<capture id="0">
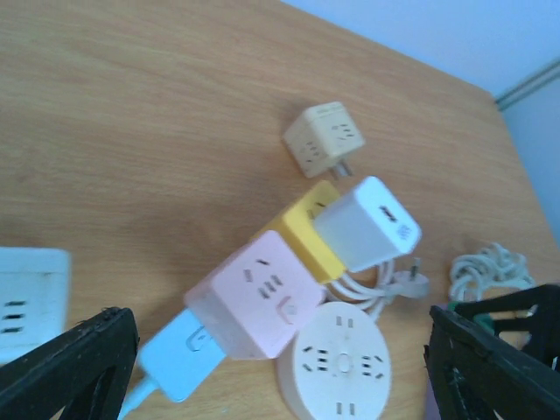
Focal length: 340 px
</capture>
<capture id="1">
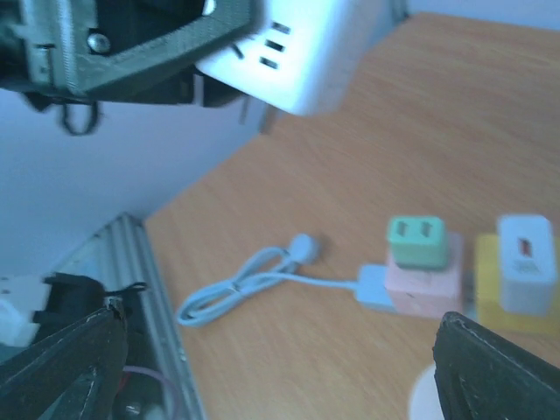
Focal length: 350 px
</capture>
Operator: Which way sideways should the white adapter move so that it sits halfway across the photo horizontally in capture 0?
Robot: left
